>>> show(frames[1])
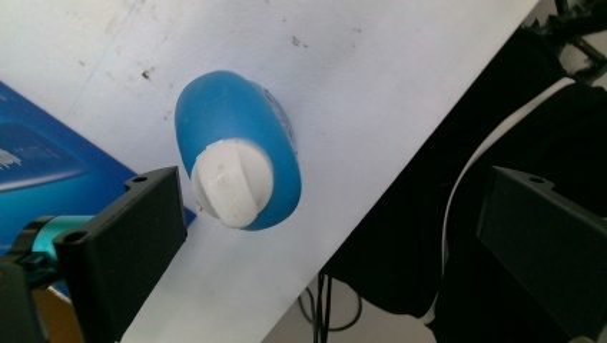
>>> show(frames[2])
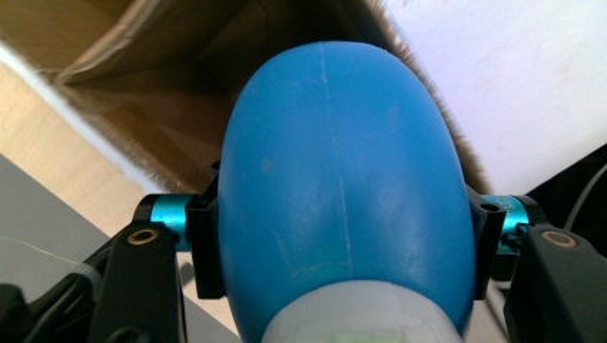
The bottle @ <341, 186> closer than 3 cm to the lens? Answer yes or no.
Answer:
No
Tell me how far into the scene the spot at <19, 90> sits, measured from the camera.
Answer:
Approx. 25.7 cm
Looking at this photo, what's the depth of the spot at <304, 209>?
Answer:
Approx. 6.8 cm
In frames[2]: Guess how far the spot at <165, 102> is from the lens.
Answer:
Approx. 15.6 cm
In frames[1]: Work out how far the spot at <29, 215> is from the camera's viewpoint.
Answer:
Approx. 18.8 cm
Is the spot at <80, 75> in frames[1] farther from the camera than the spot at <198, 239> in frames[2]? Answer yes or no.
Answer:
Yes
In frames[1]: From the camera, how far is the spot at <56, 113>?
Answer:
Approx. 29.1 cm
